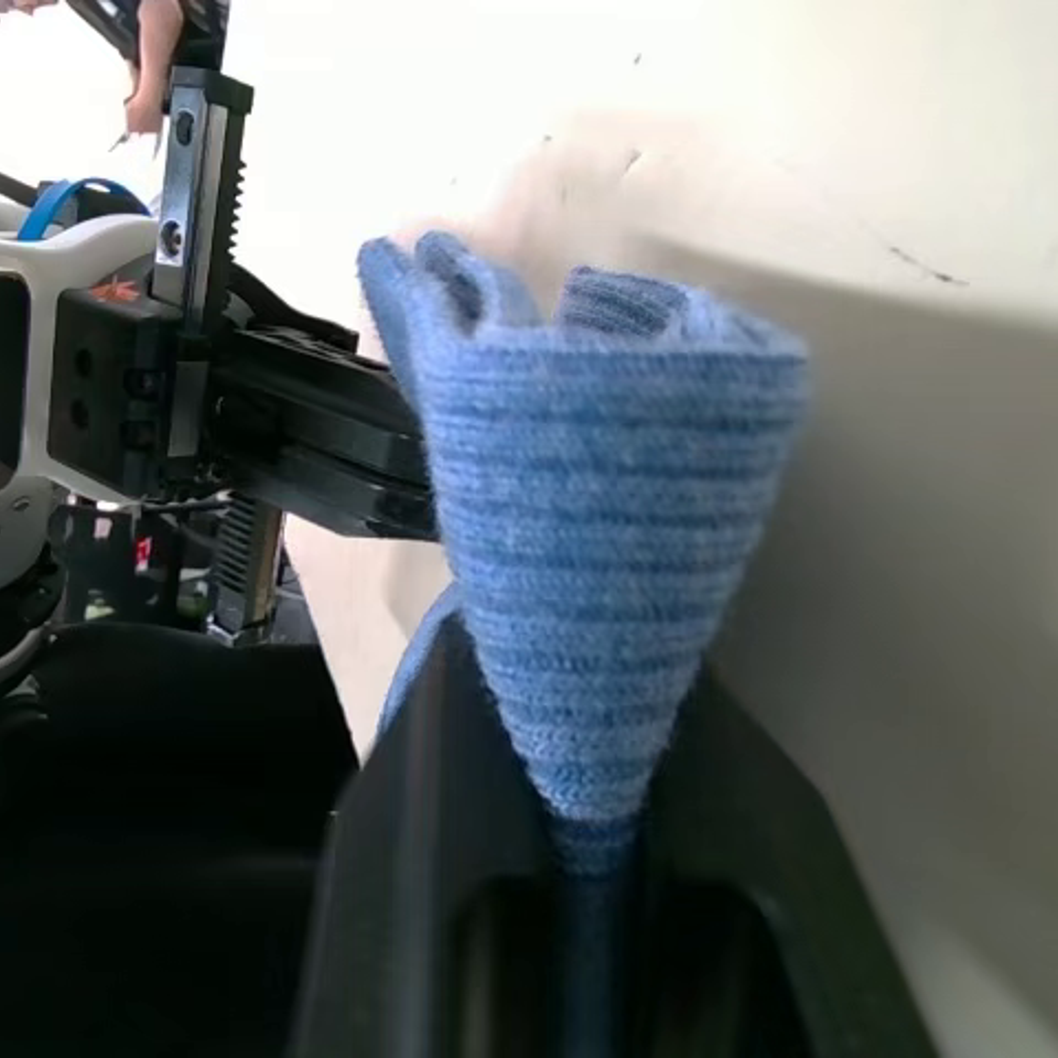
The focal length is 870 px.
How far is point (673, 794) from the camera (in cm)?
6.1
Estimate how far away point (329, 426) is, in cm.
16.0
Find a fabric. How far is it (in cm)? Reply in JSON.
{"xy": [611, 439], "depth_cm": 5.8}
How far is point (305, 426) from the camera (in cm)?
16.5
